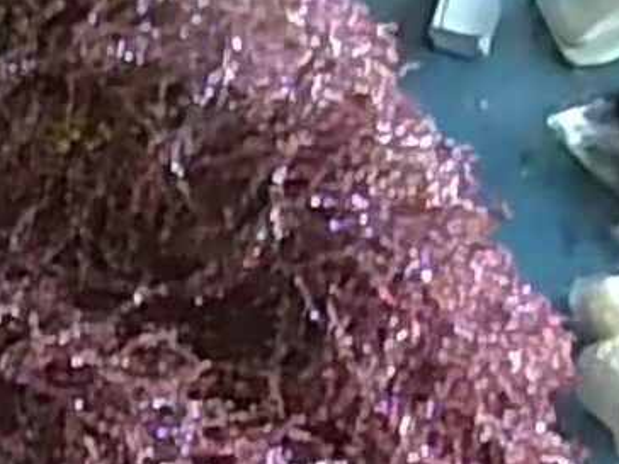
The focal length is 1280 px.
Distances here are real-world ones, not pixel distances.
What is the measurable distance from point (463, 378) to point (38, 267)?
27.8 centimetres

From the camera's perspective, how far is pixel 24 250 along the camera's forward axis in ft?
2.81

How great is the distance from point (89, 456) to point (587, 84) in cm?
66.8

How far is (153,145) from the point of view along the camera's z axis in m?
0.83

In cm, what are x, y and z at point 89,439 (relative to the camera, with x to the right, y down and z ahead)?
(-12.5, 11.8, 71.4)

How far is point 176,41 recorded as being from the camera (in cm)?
87.4

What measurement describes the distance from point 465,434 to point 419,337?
85 mm

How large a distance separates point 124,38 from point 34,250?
0.16 metres

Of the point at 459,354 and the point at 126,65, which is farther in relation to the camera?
the point at 126,65

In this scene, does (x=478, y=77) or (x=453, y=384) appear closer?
(x=453, y=384)

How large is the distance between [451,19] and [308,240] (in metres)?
0.49

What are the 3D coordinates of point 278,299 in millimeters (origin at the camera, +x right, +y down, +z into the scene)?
(-19, 41, 786)

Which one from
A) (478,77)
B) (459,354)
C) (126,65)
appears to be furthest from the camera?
(478,77)

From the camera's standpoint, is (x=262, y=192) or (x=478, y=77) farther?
(x=478, y=77)

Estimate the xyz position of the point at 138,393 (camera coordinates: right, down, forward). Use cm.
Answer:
(-9.8, 9.3, 73.0)

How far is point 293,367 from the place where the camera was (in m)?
0.79

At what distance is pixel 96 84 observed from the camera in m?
0.89

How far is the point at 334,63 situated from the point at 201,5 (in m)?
0.10

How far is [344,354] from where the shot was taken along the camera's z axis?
773 millimetres

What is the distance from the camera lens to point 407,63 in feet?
4.02

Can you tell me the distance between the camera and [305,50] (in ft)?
2.98

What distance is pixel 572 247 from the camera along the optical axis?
1072 mm

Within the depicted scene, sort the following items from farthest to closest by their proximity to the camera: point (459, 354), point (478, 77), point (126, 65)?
point (478, 77)
point (126, 65)
point (459, 354)
